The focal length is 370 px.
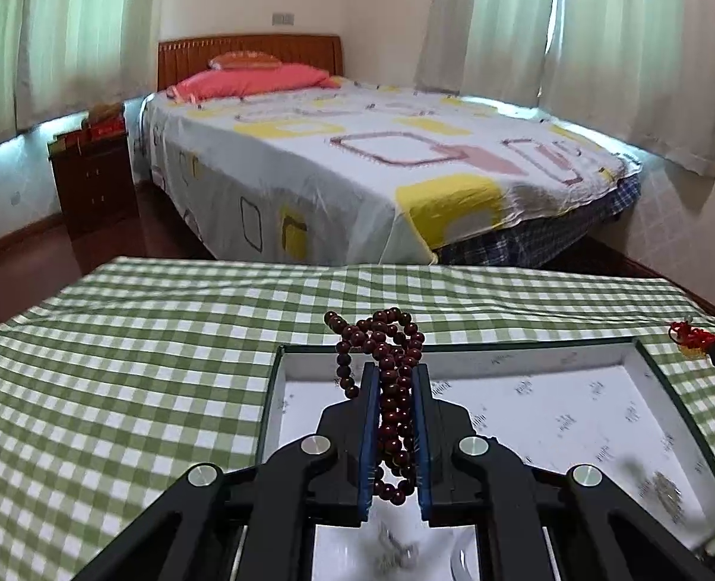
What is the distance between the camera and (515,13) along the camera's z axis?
49.75 inches

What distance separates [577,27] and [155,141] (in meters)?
1.991

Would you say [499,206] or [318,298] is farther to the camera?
[499,206]

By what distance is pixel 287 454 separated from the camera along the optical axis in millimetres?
77

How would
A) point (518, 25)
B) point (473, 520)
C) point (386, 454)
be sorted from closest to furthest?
point (473, 520), point (386, 454), point (518, 25)

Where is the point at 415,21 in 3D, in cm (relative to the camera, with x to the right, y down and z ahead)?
(31.7, -168.1, 181.6)

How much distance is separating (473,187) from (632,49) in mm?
1333

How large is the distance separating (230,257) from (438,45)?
167.8cm

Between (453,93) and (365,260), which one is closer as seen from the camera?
(365,260)

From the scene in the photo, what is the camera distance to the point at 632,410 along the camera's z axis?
0.812ft

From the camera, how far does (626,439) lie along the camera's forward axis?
0.738ft

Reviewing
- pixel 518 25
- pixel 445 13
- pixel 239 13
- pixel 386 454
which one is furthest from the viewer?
pixel 239 13

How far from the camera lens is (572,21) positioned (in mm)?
1092

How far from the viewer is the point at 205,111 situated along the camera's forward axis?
3.944 ft

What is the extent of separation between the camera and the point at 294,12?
2044mm

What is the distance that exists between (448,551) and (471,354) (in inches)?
6.13

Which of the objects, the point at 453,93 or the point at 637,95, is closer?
the point at 637,95

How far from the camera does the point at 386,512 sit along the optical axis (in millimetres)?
198

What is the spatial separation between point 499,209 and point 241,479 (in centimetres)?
56.7

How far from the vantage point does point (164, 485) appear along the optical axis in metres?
0.201

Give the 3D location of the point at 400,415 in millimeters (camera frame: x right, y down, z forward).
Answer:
(14, 42, 116)

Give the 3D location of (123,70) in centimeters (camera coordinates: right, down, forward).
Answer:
(-137.8, -121.9, 148.2)

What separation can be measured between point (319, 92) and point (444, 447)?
6.384ft
